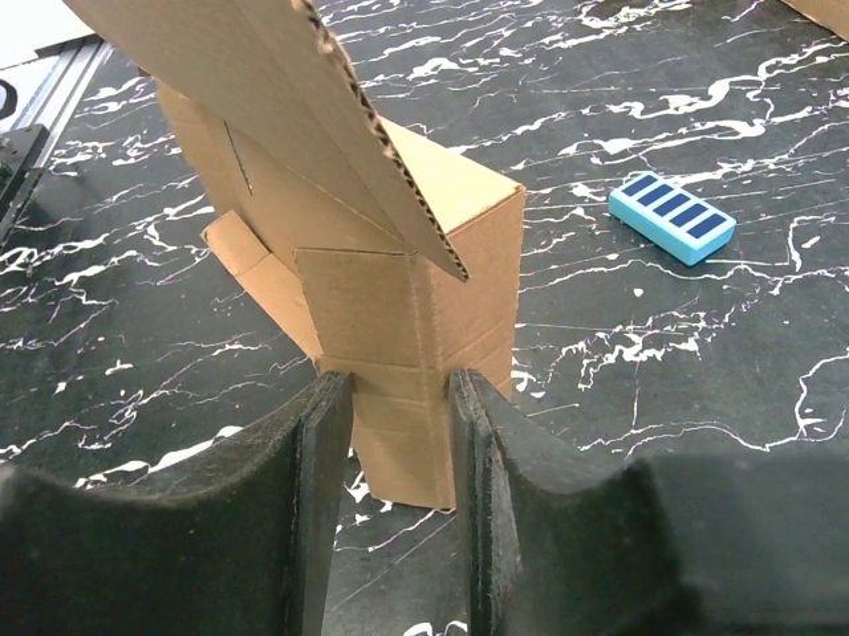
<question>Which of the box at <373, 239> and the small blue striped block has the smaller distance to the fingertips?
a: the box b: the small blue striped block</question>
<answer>a: the box</answer>
